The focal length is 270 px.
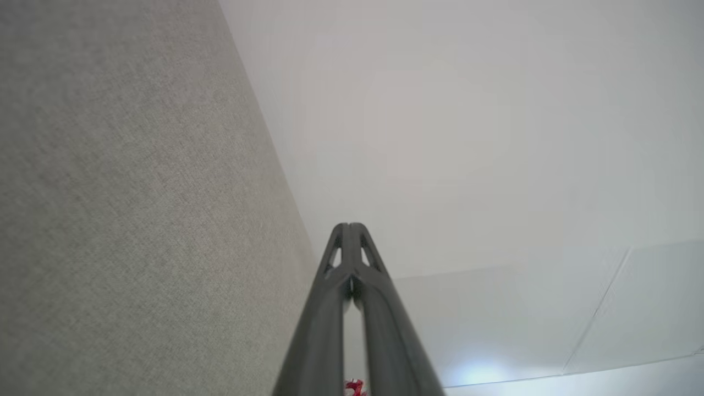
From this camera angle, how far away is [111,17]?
0.167 meters

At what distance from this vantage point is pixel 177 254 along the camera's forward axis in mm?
190

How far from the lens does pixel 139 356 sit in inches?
6.04

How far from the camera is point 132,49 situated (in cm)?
18.0

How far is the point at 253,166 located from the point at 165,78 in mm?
136

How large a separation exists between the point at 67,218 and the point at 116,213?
2.6 centimetres

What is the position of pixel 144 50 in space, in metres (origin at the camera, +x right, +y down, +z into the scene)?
(-0.149, -0.100, 0.191)

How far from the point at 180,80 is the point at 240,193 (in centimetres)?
11.7

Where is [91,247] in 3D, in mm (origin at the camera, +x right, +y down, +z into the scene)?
(-135, 31, 136)

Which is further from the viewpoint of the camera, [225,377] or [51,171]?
[225,377]

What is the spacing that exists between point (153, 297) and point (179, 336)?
1.45 inches

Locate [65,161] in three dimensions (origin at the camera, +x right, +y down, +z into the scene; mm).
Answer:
(-143, -14, 130)

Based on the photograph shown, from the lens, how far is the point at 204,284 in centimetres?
21.1

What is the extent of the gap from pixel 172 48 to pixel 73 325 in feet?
0.686

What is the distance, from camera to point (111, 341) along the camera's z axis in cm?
14.0

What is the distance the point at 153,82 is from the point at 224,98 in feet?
0.327

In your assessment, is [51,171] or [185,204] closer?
[51,171]

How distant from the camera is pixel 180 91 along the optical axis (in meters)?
0.222

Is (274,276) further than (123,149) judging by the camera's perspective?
Yes

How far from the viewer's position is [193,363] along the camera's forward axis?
0.628 ft

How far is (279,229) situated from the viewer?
0.377 meters

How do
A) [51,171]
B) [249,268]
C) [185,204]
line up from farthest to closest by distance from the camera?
[249,268] > [185,204] > [51,171]

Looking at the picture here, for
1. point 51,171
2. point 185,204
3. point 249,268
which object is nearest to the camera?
point 51,171
